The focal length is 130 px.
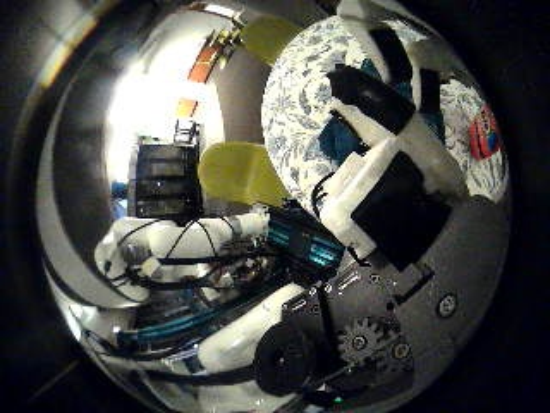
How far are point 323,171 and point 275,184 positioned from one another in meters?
0.722

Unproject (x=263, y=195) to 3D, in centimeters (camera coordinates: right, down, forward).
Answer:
(-7.4, -6.8, 106.3)

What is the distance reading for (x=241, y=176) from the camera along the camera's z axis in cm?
98.7

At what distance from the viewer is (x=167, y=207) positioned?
9.084 feet

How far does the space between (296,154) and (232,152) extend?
65.2 centimetres

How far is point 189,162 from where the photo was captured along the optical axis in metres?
3.199

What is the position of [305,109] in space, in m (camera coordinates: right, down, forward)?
(0.099, -0.290, 0.341)

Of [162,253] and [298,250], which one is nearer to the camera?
[162,253]

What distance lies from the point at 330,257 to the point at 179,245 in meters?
0.440

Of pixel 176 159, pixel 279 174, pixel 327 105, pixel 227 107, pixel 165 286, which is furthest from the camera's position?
pixel 176 159

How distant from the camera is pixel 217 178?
89.7cm

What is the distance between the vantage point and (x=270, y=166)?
99.1cm

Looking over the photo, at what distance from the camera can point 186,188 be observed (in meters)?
3.140

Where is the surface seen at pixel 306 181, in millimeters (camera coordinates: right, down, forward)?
(96, -63, 362)

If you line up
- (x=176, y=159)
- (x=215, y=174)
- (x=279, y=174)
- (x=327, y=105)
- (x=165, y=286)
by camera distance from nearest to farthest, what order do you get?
(x=165, y=286)
(x=327, y=105)
(x=279, y=174)
(x=215, y=174)
(x=176, y=159)

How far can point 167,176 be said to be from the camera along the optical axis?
2.749 m

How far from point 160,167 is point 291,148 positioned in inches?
149.19

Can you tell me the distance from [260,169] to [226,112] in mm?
2158

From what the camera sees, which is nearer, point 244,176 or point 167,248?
point 167,248

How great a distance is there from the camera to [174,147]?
2.842 meters

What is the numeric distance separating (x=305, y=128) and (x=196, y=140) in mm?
4201

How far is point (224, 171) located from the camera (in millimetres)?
905

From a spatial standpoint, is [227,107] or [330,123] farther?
[227,107]
